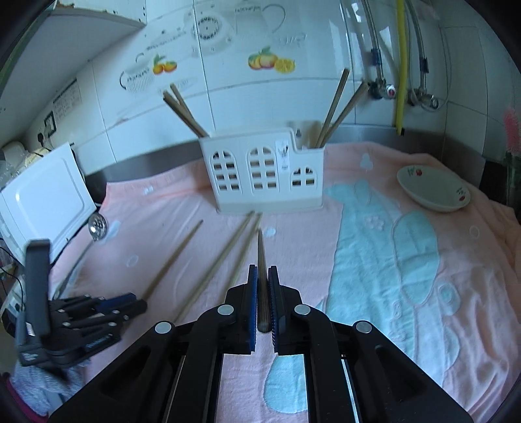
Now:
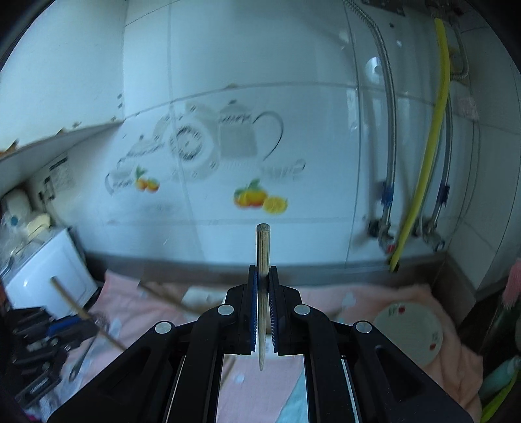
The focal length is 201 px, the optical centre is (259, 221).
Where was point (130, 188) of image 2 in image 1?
[146, 76]
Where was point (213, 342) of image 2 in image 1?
on the gripper
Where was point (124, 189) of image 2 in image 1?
[139, 79]
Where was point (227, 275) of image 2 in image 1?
hidden
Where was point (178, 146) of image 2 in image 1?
[199, 31]
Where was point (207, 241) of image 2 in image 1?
[222, 108]
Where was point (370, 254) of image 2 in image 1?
[375, 114]
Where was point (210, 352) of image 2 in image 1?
on the gripper
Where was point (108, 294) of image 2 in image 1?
[108, 207]
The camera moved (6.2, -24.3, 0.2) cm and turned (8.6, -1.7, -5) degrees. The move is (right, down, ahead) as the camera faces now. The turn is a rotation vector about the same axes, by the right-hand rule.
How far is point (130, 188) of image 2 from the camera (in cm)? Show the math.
In image 1: (146, 76)
Lens distortion: too large to triangulate
Depth by eye ≈ 38.8 cm
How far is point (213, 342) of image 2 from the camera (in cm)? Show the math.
In image 1: it moves with the camera, so can't triangulate
Depth by eye ≈ 5.9 cm
